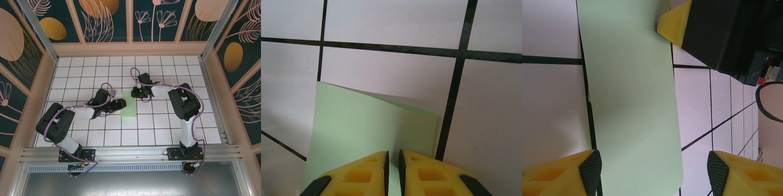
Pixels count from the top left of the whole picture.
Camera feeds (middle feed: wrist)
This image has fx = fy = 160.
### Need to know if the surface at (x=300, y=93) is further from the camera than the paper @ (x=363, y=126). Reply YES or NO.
YES

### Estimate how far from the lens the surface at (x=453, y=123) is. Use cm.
7.9 centimetres

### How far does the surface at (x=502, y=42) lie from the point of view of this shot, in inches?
2.7 inches

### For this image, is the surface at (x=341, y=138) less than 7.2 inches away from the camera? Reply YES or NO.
YES

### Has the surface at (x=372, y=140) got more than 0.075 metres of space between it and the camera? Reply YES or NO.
YES

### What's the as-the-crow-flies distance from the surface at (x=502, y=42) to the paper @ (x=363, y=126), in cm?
8.8 centimetres

